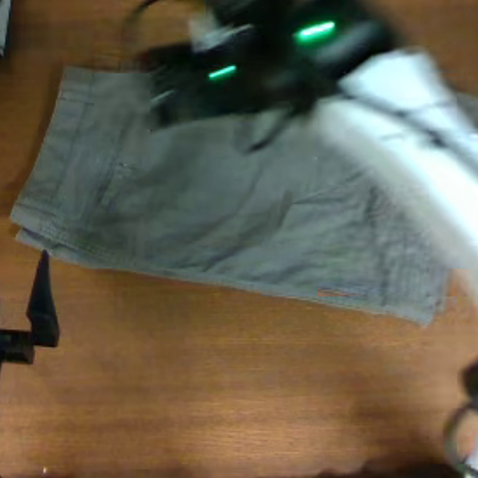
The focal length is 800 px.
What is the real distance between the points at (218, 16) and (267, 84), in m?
0.089
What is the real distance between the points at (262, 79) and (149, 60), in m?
0.181
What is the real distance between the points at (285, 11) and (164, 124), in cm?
16.9
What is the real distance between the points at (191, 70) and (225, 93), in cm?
3.9
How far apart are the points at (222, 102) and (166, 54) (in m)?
0.061
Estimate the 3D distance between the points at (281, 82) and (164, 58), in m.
0.193
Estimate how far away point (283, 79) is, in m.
0.483
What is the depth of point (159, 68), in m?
0.655
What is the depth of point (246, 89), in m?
0.589
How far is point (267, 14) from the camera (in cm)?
53.1
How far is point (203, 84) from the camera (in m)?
0.645
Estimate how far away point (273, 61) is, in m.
0.484
